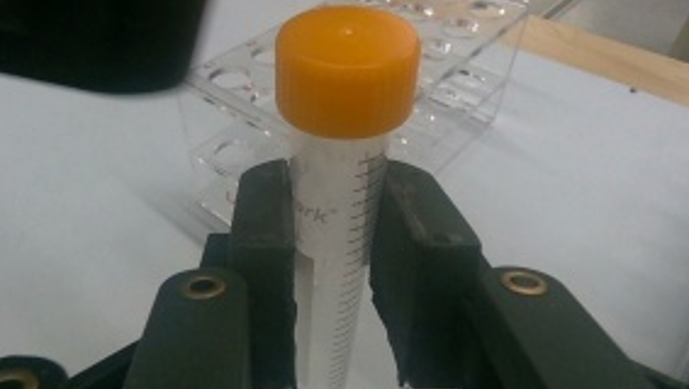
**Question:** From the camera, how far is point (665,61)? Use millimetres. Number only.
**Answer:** 419

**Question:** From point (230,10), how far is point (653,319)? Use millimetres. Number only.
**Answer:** 339

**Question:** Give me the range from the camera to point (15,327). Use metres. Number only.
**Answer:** 0.20

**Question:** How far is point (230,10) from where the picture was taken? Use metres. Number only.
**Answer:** 0.40

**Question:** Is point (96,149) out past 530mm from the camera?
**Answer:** No.

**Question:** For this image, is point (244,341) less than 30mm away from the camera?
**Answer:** No.

